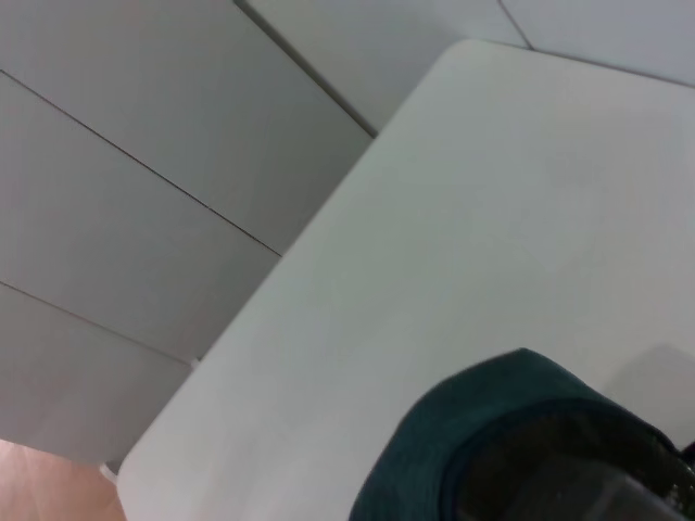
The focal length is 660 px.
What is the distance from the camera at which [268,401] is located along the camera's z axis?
626 millimetres

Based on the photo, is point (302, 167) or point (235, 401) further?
point (302, 167)

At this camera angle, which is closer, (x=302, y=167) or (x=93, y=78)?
(x=93, y=78)

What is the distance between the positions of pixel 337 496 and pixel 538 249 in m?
0.25

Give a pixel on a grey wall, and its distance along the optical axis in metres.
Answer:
(130,216), 1.430 metres

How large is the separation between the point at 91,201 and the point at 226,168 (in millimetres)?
287

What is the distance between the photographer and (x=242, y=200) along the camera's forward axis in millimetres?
1520

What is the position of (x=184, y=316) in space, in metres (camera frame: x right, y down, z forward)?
(-0.418, 0.129, 1.611)

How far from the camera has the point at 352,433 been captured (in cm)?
54.3

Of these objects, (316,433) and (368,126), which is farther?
(368,126)

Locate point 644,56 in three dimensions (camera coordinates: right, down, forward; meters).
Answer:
(0.212, -0.152, 0.487)

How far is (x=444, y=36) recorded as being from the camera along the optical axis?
70.8 centimetres

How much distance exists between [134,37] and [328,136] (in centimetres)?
46.4

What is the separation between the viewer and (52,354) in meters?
1.51

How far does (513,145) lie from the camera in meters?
0.58

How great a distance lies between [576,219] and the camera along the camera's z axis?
19.78 inches

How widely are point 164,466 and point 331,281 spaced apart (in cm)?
25.6

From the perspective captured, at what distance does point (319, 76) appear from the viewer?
55.94 inches
